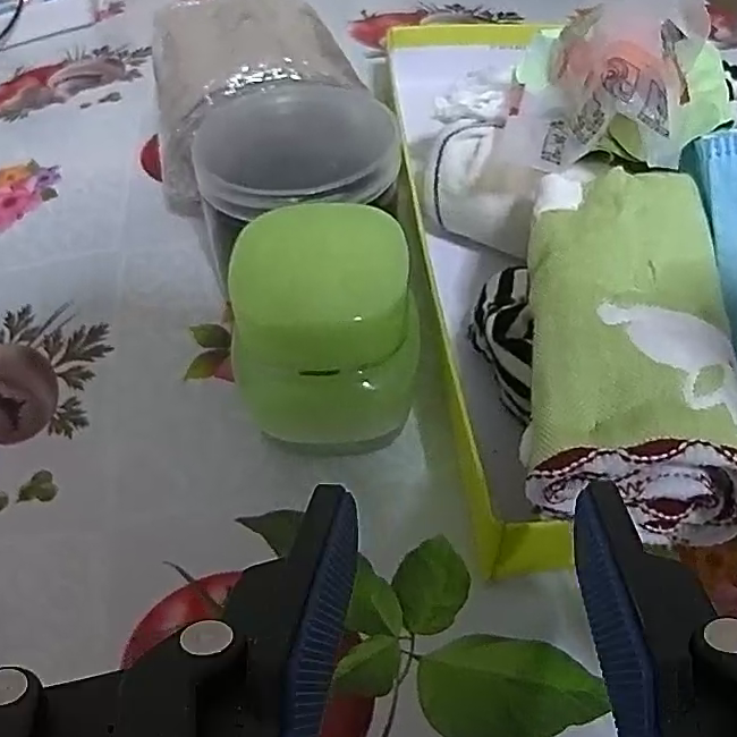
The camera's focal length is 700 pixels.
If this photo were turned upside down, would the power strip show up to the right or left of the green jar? right
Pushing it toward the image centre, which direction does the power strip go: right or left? right
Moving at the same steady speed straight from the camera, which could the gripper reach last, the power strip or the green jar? the power strip
